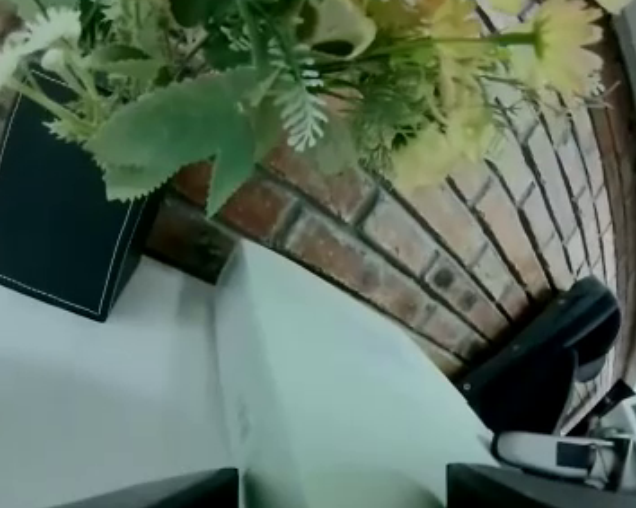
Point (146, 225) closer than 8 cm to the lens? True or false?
False.
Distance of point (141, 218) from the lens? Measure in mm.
143 mm.
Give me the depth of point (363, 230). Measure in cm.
29.8 cm.
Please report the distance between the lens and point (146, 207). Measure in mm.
148 mm.
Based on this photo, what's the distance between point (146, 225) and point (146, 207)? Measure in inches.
1.5 in.
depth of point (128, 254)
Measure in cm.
14.6 cm.
